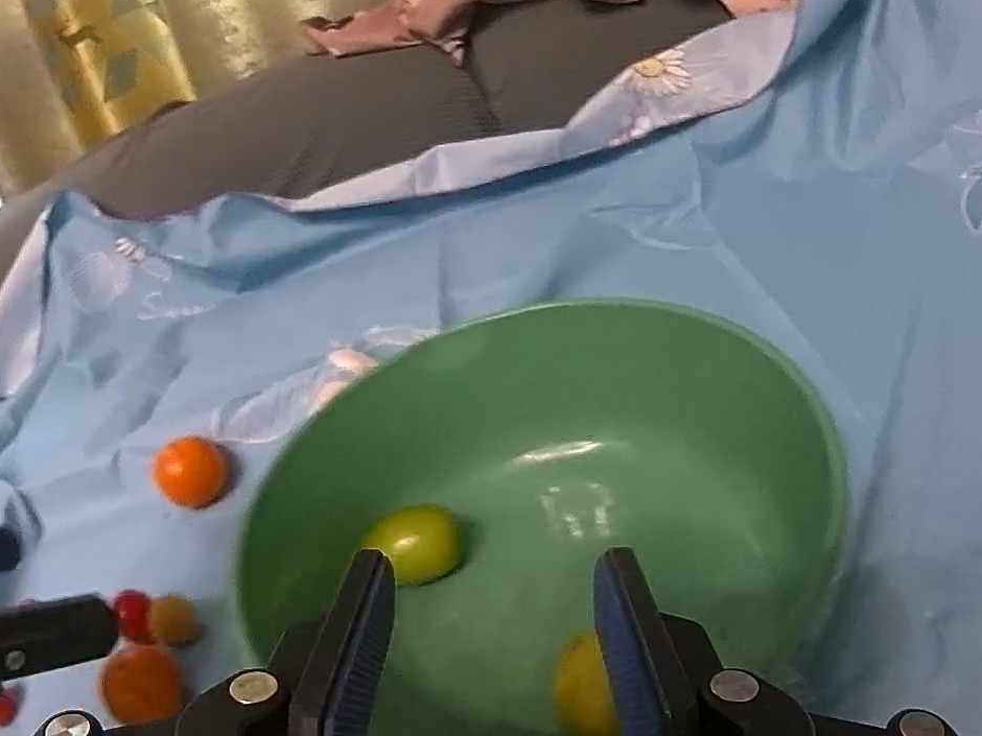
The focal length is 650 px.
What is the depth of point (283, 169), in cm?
59.8
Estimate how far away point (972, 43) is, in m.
0.408
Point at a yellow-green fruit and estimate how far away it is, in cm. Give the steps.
Location: (418, 539)
Endpoints: (390, 514), (448, 574)
Size in pixels = √((448 − 390)² + (574 − 514)²) = 83 px
True size ≈ 3.5 cm
Depth = focal length × true size / size in pixels = 650 × 3.5 / 83 = 27.4 cm
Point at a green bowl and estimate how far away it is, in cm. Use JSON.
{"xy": [575, 430], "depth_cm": 29.5}
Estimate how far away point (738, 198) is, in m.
0.479
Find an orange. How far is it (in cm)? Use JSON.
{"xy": [191, 473], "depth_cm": 34.8}
